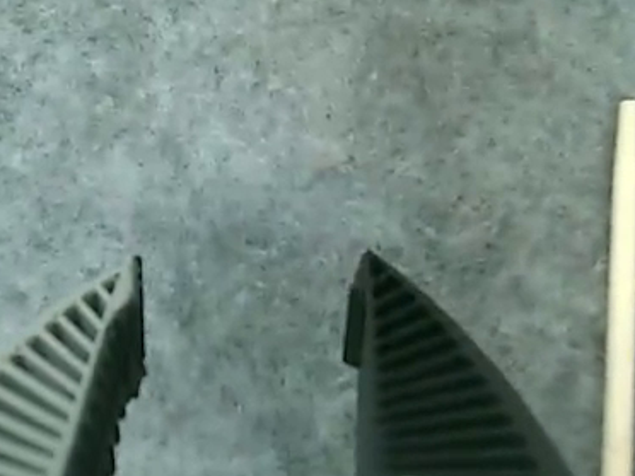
1. Does the surface at (53,427) sit beyond the 5 in mark from the camera? Answer yes or no.
No.
2. In three-dimensional space, how far apart are the surface at (67,333) and the surface at (219,41)?
I'd say 3.2 in.
3. I wonder if the surface at (205,227) is further away from the camera than the surface at (67,333). Answer yes or no.
Yes.
4. What is the depth value of the surface at (219,41)?
Estimated at 6.3 in.
5. Along the viewing direction, how far away is the surface at (4,9)?
Around 6.0 in.
